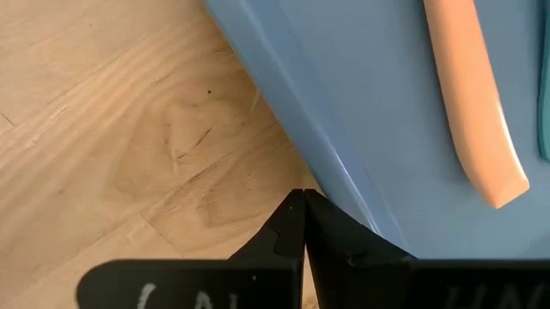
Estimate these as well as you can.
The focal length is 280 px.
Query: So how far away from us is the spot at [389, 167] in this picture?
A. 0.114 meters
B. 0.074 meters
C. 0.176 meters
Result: A
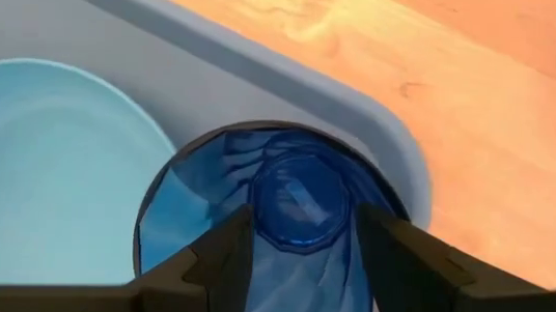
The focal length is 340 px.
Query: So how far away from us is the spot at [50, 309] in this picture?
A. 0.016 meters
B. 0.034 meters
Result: B
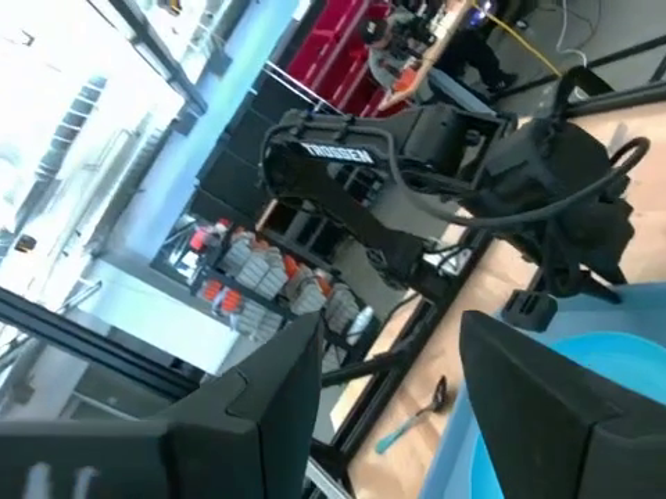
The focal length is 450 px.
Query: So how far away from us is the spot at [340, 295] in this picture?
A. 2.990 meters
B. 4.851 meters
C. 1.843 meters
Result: A
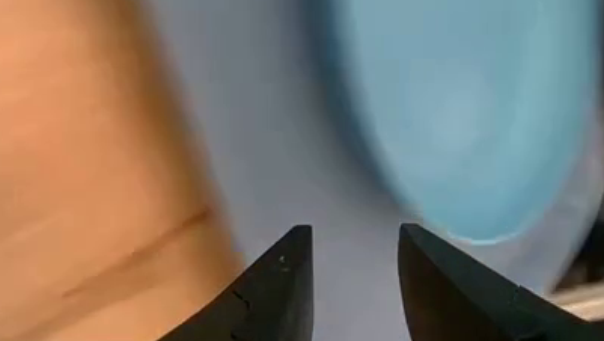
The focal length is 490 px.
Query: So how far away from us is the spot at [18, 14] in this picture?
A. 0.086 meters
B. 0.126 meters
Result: B
